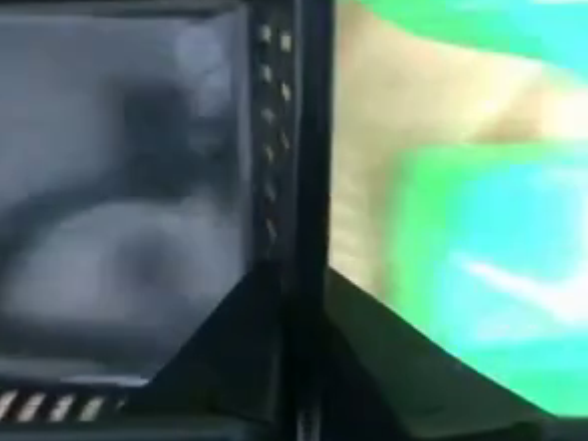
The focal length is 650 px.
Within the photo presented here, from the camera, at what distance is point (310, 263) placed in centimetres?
8.7

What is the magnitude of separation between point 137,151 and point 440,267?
0.093 metres

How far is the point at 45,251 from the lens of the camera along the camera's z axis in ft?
0.547

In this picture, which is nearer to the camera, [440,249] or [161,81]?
[161,81]

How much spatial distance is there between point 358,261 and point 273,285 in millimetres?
92

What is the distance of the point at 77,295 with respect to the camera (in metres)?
0.171

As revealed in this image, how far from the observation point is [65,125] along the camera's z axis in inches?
6.12

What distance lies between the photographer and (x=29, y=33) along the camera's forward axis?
14.7 cm

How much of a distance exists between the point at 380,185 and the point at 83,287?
0.277ft

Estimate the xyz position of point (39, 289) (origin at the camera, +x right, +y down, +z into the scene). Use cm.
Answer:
(-6.9, 1.9, 17.0)

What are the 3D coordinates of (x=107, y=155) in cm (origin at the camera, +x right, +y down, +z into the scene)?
(-4.7, -1.6, 15.9)

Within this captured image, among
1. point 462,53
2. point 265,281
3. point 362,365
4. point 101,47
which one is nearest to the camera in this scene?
point 362,365

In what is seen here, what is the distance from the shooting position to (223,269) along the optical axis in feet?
0.566

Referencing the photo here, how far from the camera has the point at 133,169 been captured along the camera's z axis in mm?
161

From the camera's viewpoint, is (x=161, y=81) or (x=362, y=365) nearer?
(x=362, y=365)

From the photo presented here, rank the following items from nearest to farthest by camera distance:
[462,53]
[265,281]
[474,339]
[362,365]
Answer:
[362,365] < [265,281] < [462,53] < [474,339]

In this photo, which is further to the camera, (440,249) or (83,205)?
(440,249)

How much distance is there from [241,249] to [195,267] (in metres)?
0.013

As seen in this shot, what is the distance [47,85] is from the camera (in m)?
0.152

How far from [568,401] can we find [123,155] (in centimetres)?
15.6

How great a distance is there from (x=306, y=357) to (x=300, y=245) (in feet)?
0.057

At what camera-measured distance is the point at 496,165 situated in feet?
0.611

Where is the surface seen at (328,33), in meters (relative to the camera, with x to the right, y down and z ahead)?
(0.004, -0.022, 0.076)
